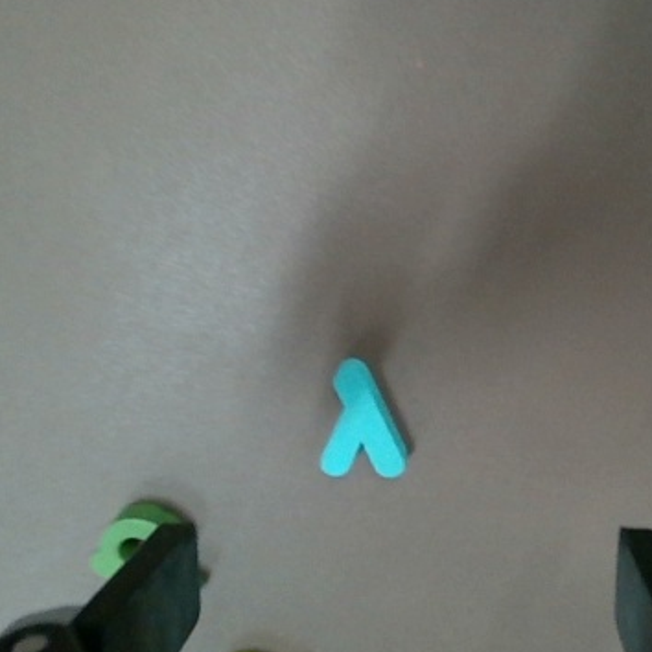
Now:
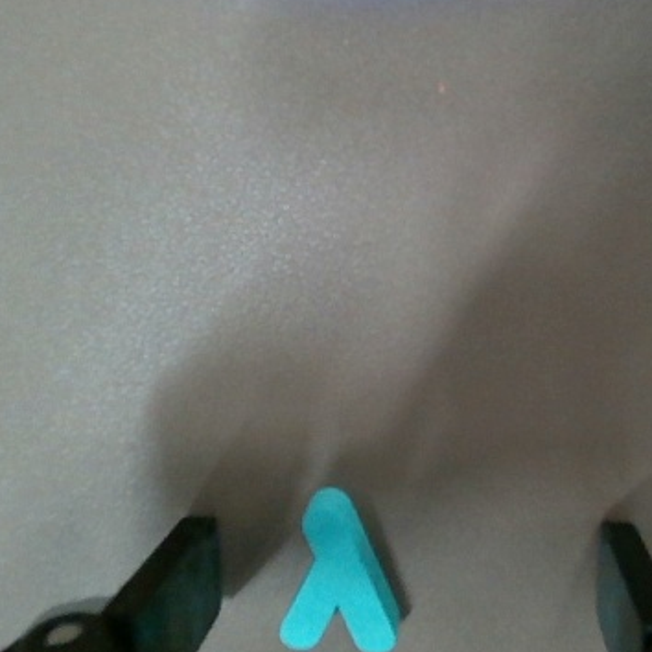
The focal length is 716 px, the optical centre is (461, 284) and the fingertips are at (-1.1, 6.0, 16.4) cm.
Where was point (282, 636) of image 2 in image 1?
[322, 466]
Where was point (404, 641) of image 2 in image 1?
[411, 470]
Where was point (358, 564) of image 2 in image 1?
[375, 412]
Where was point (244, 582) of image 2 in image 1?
[290, 425]
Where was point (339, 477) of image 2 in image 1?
[360, 351]
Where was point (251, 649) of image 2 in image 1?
[299, 476]
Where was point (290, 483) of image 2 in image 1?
[323, 354]
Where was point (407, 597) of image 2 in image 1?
[412, 439]
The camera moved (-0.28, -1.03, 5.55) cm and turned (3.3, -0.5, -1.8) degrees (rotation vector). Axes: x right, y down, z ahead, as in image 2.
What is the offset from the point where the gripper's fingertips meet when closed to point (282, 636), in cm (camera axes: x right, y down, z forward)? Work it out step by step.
In image 1: (322, 466)
Lens distortion: small
Corrected for the turn = (322, 466) rotated by (-3.3, 0.5, 1.8) degrees = (320, 506)
Disparity in y = 506 − 636 = -130 px
Pixels from centre = 506 − 284 = 222 px
Depth = (focal length × move down − pixels from centre × move ahead) / disparity = (716 × (-1.03) − 222 × 5.55) / (-130) = (-737.48 − 1232.1) / (-130) = -1969.58 / (-130) = 15.2 cm
Right of the camera = (x − centre x) × depth / focal length = (282 − 461) × 15.2 / 716 = -3.8 cm
Down from the camera = (y − centre y) × depth / focal length = (636 − 284) × 15.2 / 716 = 7.5 cm
From the fingertips = (right, down, depth) − fingertips = (-3.8, 7.5, 15.2) − (-1.1, 6.0, 16.4) = (-2.7, 1.5, -1.2) cm
Is that point where the fingertips would close? maybe
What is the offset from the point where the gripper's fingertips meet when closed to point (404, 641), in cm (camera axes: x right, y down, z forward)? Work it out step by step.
In image 1: (411, 470)
Lens distortion: small
Corrected for the turn = (411, 470) rotated by (-3.3, 0.5, 1.8) degrees = (410, 513)
Disparity in y = 513 − 641 = -128 px
Pixels from centre = 513 − 284 = 229 px
Depth = (focal length × move down − pixels from centre × move ahead) / disparity = (716 × (-1.03) − 229 × 5.55) / (-128) = (-737.48 − 1270.95) / (-128) = -2008.43 / (-128) = 15.7 cm
Right of the camera = (x − centre x) × depth / focal length = (404 − 461) × 15.7 / 716 = -1.2 cm
Down from the camera = (y − centre y) × depth / focal length = (641 − 284) × 15.7 / 716 = 7.8 cm
From the fingertips = (right, down, depth) − fingertips = (-1.2, 7.8, 15.7) − (-1.1, 6.0, 16.4) = (-0.1, 1.8, -0.7) cm
Is that point where the fingertips would close? no
